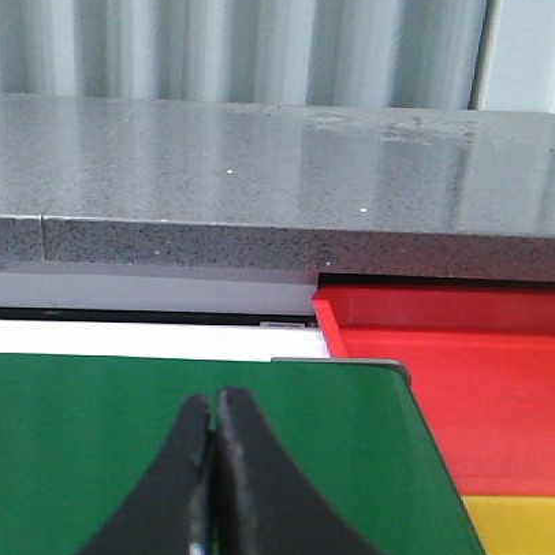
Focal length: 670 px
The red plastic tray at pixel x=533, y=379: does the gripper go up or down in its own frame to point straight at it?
Down.
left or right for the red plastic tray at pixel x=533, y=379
Right.
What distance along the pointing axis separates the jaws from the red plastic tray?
13.3in.
